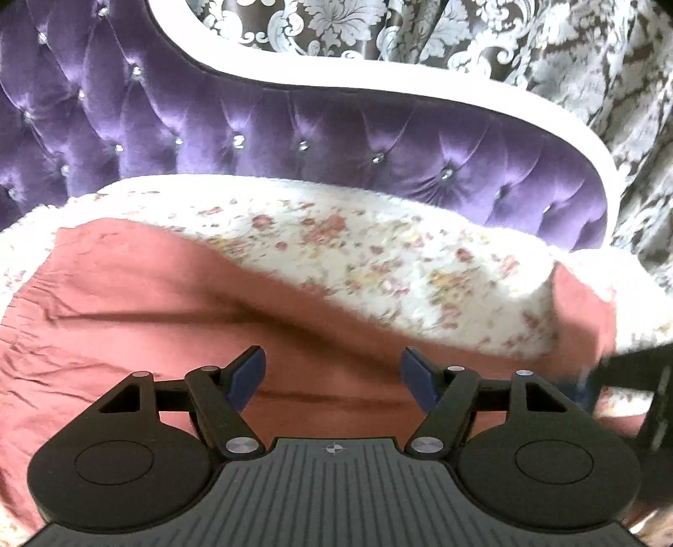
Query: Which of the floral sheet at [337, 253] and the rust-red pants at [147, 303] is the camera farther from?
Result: The floral sheet.
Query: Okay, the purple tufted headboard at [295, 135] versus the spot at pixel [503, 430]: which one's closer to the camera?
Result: The spot at pixel [503, 430].
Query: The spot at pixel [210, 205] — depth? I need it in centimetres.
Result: Approximately 35.6 centimetres.
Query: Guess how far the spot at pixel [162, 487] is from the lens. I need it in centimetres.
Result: Approximately 4.5 centimetres.
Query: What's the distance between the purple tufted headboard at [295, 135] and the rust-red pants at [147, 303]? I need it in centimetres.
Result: Approximately 27.7 centimetres.
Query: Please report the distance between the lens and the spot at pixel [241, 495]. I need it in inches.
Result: Approximately 1.8 inches.
